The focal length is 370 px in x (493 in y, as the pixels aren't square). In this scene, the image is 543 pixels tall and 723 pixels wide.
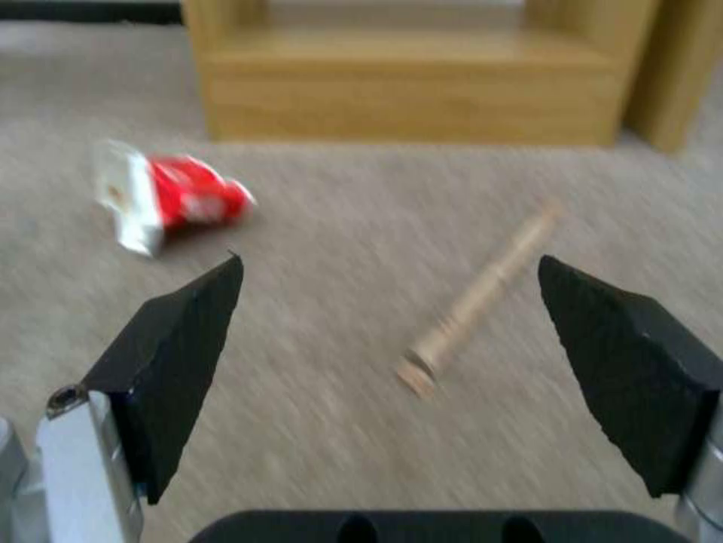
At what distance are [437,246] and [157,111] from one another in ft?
1.752

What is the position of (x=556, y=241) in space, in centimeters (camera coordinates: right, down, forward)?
(22.9, -2.6, 43.2)

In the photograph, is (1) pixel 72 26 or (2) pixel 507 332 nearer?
(2) pixel 507 332

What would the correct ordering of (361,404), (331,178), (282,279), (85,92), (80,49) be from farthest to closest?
1. (80,49)
2. (85,92)
3. (331,178)
4. (282,279)
5. (361,404)

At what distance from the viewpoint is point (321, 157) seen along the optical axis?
54.2 cm

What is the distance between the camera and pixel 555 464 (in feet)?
0.873

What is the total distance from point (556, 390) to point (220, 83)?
50.6cm

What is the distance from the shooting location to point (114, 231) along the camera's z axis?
422mm

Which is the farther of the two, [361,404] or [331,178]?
[331,178]

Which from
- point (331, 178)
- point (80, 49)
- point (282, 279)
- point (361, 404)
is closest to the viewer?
point (361, 404)

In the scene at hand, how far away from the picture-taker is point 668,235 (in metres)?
0.446

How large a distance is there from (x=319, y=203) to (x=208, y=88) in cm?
22.0

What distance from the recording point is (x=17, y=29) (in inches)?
37.43

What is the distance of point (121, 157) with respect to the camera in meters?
0.361

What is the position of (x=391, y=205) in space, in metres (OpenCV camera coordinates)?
(0.036, -0.063, 0.469)

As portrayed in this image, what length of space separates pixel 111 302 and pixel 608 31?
0.652 meters

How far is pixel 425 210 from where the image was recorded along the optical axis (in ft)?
1.528

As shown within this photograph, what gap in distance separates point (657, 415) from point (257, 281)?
34.3 centimetres

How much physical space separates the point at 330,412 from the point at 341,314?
83 millimetres

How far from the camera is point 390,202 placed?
0.474 meters

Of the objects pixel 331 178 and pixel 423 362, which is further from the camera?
pixel 331 178

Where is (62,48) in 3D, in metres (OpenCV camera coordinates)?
(-0.715, -0.396, 0.864)

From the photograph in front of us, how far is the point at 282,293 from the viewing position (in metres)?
0.366
